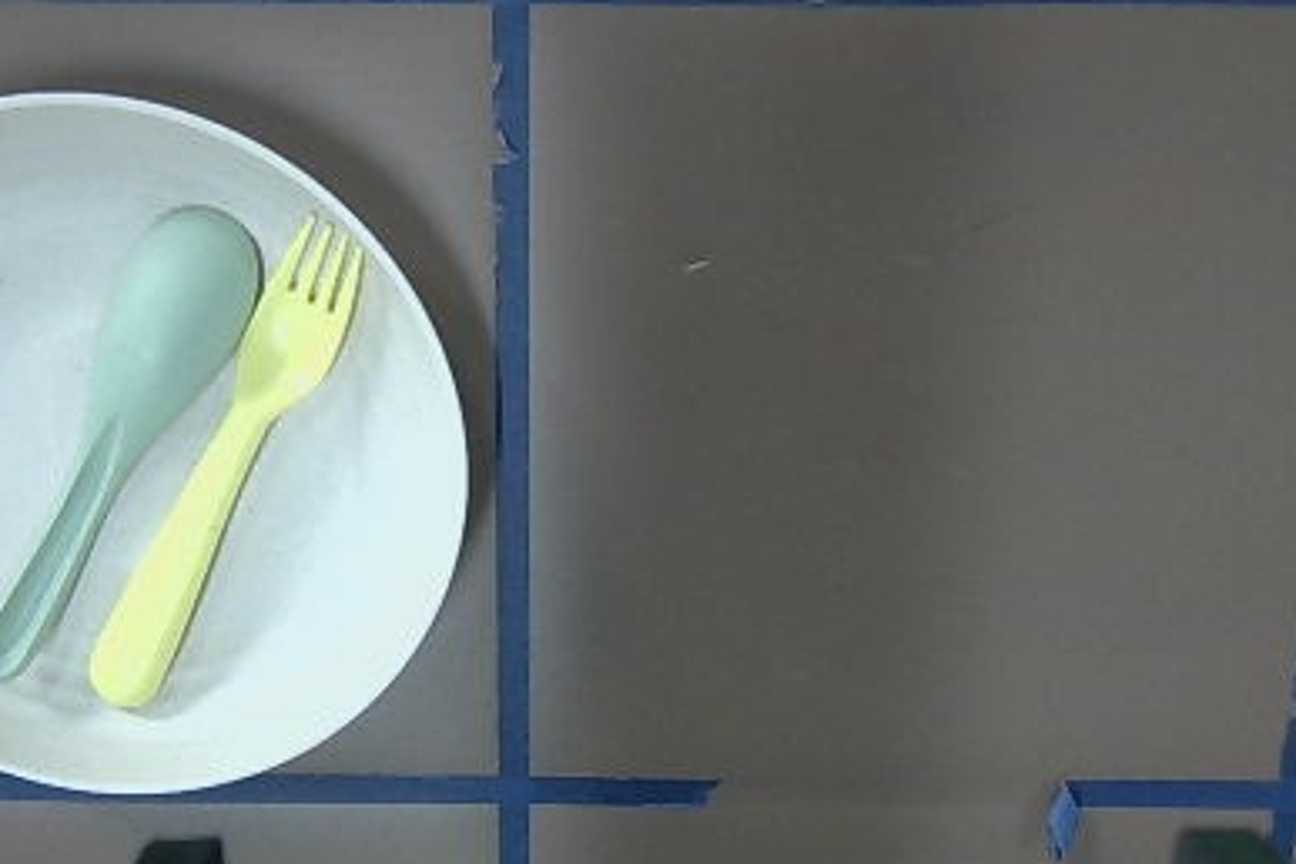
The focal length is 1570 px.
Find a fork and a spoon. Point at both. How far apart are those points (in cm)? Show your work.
Fork: at (306, 306), depth ≈ 42.3 cm
Spoon: at (189, 282), depth ≈ 41.7 cm
Offset across the image ≈ 3.1 cm
Depth offset = 42.3 - 41.7 = 0.6 cm
Total distance = sqrt(offset across the image^2 + depth offset^2) = sqrt(3.1^2 + 0.6^2) = 3.2 cm
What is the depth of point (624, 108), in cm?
41.7
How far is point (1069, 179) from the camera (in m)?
0.420
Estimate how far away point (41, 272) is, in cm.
43.2
